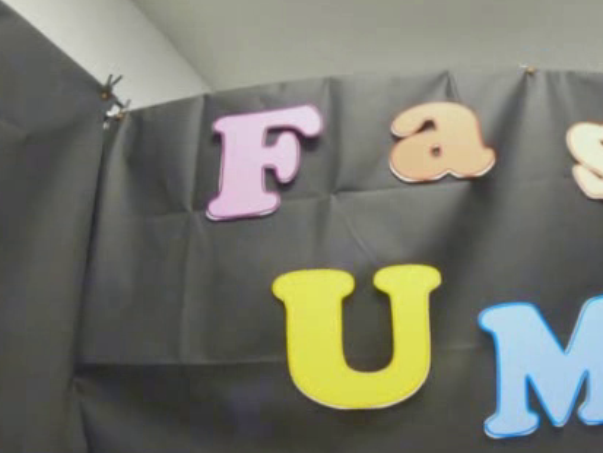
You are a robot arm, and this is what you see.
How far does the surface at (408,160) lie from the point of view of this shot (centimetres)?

Estimated at 117.2cm.

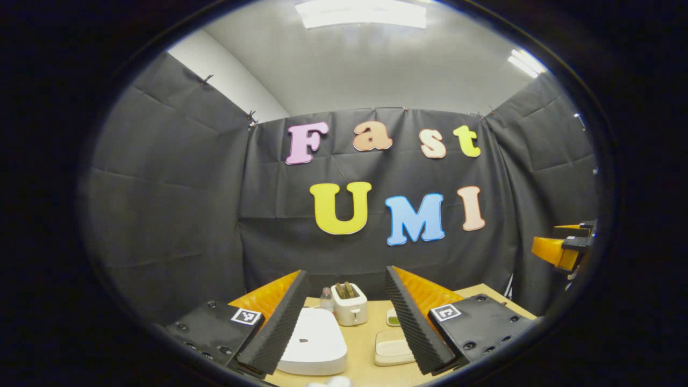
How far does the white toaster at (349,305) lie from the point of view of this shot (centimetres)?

Estimated at 58.4cm.

